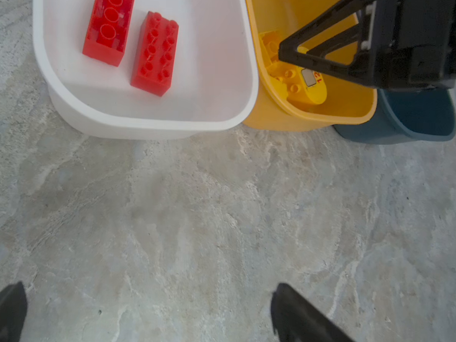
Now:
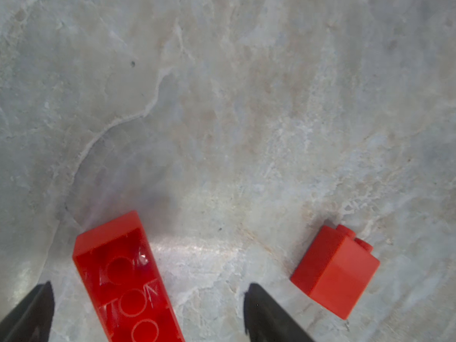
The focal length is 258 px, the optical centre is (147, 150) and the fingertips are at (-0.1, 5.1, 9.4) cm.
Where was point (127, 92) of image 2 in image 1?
[98, 334]
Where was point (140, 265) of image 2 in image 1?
out of view
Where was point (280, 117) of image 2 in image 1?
[203, 316]
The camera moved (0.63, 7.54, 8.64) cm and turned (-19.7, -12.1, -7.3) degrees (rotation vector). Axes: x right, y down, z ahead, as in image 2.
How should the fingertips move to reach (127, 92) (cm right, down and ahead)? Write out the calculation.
Same point in image 1: (98, 334)
Lens distortion: small, but non-square pixels can throw off triangulation
Estimated depth ≈ 12.7 cm
Right of the camera ≈ -1.0 cm
Down from the camera ≈ -2.7 cm
Offset = (right, down, depth) - fingertips = (-1.0, -2.7, 12.7) - (-0.1, 5.1, 9.4) = (-0.9, -7.8, 3.3) cm
Would the fingertips close on that exact spot? no
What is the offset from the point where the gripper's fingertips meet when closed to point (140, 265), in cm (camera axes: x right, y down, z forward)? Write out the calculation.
Same point in image 1: out of view, so can't triangulate
Estimated depth ≈ 11.6 cm
Right of the camera ≈ -0.3 cm
Down from the camera ≈ 4.9 cm
Offset = (right, down, depth) - fingertips = (-0.3, 4.9, 11.6) - (-0.1, 5.1, 9.4) = (-0.2, -0.2, 2.2) cm
Would the fingertips close on that exact spot? no
